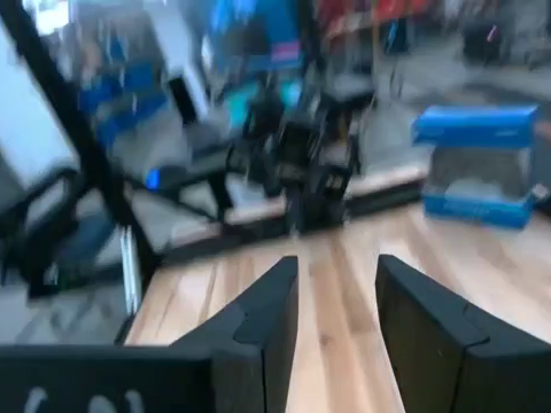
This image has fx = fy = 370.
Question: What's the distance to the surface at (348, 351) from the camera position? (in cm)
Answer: about 48.2 cm

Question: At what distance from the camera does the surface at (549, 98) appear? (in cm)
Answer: about 309.2 cm

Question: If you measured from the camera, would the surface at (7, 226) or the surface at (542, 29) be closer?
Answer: the surface at (7, 226)

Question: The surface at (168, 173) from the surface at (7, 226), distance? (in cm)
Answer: about 44.4 cm

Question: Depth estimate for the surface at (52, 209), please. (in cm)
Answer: about 81.7 cm

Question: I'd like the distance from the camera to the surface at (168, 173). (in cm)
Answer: about 112.9 cm

